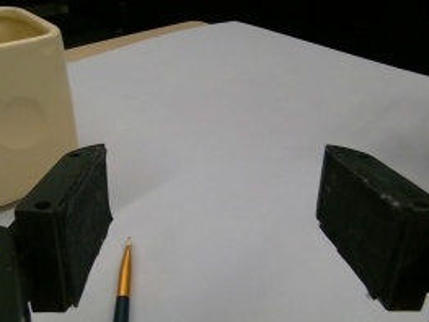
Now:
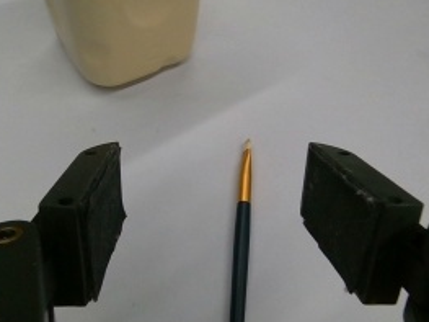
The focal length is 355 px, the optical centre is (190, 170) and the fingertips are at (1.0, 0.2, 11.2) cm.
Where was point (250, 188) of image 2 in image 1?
[129, 283]
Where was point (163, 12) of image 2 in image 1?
[37, 135]
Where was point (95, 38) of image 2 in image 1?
out of view
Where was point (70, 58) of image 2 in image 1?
out of view
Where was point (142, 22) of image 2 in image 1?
[15, 144]
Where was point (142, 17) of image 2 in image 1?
[15, 141]
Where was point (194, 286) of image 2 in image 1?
out of view
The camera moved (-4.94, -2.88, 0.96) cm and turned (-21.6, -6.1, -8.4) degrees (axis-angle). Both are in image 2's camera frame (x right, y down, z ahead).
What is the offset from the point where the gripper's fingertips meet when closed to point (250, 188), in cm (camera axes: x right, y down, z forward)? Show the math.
In image 1: (129, 283)
Lens distortion: small
Without the rotation = (129, 283) rotated by (21.6, 6.1, 8.4) degrees = (164, 139)
Parallax in x = 164 - 250 = -86 px
Pixels from centre = 164 - 190 = -26 px
Depth = (focal length * move right - pixels from centre * move ahead) / parallax = (355 * (-4.94) - (-26) * 0.96) / (-86) = (-1753.7 - (-24.96)) / (-86) = -1728.74 / (-86) = 20.1 cm
Right of the camera = (x - centre x) * depth / focal length = (250 - 190) * 20.1 / 355 = 3.4 cm
Down from the camera = (y - centre y) * depth / focal length = (188 - 170) * 20.1 / 355 = 1.0 cm
Offset = (right, down, depth) - fingertips = (3.4, 1.0, 20.1) - (1.0, 0.2, 11.2) = (2.4, 0.8, 8.9) cm
Would the fingertips close on that exact spot? no
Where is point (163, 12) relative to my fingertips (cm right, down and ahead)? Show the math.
In image 1: (37, 135)
Lens distortion: small
Without the rotation = (37, 135) rotated by (21.6, 6.1, 8.4) degrees = (81, -30)
Parallax in x = 81 - 163 = -82 px
Pixels from centre = 81 - 190 = -109 px
Depth = (focal length * move right - pixels from centre * move ahead) / parallax = (355 * (-4.94) - (-109) * 0.96) / (-82) = (-1753.7 - (-104.64)) / (-82) = -1649.06 / (-82) = 20.1 cm
Right of the camera = (x - centre x) * depth / focal length = (163 - 190) * 20.1 / 355 = -1.5 cm
Down from the camera = (y - centre y) * depth / focal length = (12 - 170) * 20.1 / 355 = -8.9 cm
Offset = (right, down, depth) - fingertips = (-1.5, -8.9, 20.1) - (1.0, 0.2, 11.2) = (-2.5, -9.1, 8.9) cm
Would the fingertips close on that exact spot? no
